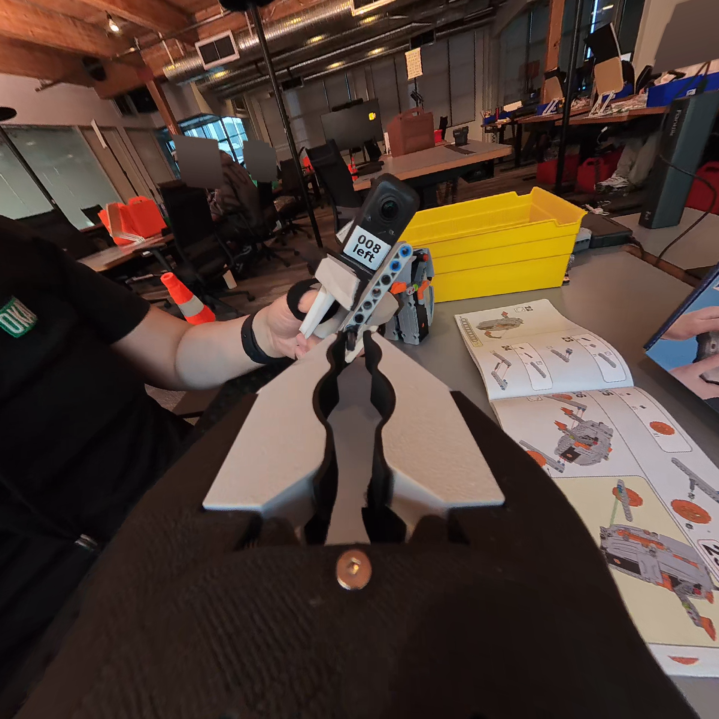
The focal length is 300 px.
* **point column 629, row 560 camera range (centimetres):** 17.6
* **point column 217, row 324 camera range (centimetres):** 39.4
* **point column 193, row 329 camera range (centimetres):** 41.2
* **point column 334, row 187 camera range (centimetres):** 201.4
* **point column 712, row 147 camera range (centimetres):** 205.2
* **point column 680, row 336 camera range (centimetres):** 24.6
